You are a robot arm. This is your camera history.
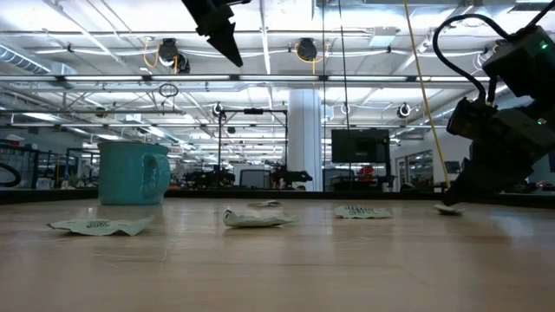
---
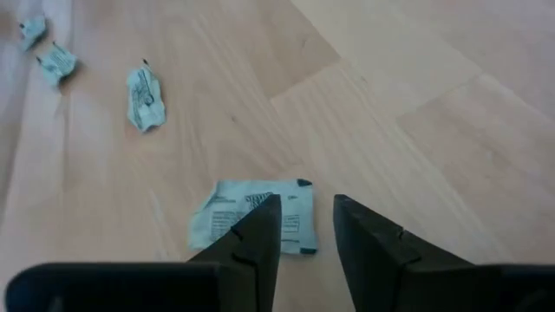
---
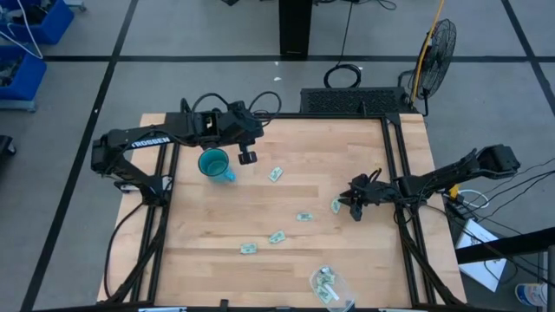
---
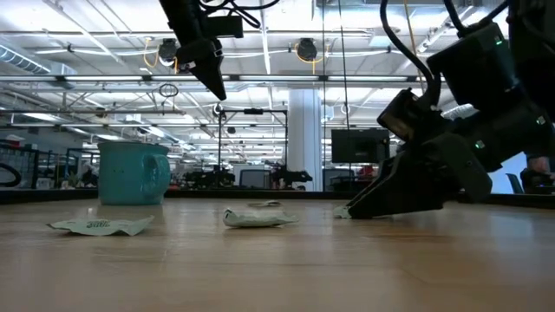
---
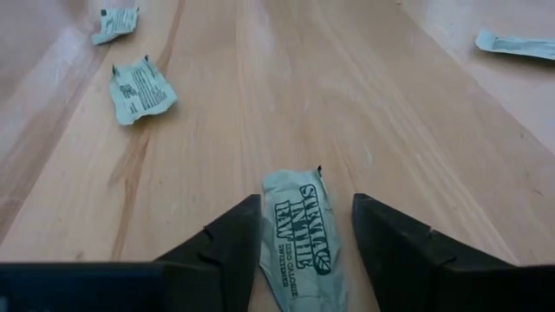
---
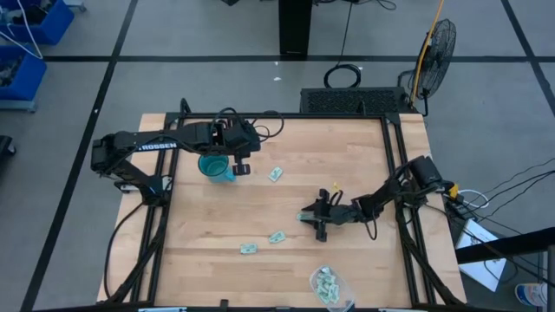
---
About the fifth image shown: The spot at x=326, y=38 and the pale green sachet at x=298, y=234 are 15 centimeters apart.
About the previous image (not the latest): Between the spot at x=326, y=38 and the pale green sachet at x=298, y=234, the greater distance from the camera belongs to the spot at x=326, y=38.
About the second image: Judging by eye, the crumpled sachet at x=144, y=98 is 19 centimeters from the camera.
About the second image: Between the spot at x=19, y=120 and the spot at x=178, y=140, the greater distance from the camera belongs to the spot at x=19, y=120.
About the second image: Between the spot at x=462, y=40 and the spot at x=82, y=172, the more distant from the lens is the spot at x=82, y=172.
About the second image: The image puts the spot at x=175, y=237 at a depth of 14 centimeters.
